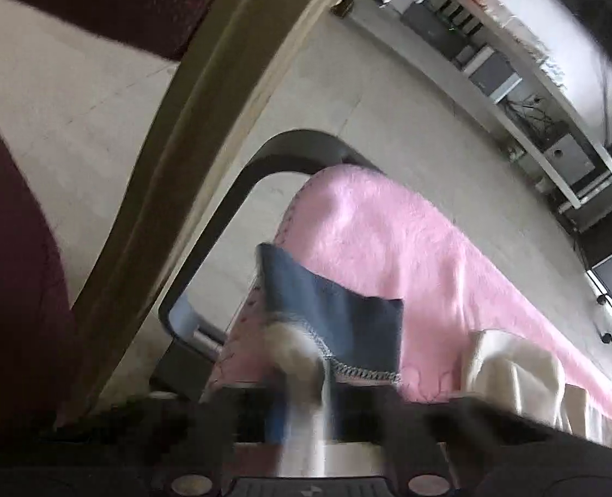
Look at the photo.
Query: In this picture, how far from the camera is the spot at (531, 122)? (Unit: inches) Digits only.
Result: 74
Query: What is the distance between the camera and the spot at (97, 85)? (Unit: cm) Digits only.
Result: 75
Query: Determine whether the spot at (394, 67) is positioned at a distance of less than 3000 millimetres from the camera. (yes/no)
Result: Yes
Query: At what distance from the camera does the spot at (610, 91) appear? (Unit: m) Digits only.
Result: 1.60
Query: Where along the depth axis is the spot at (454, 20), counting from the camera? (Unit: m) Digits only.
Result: 1.69
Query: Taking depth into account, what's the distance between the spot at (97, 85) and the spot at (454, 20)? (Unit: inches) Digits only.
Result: 67
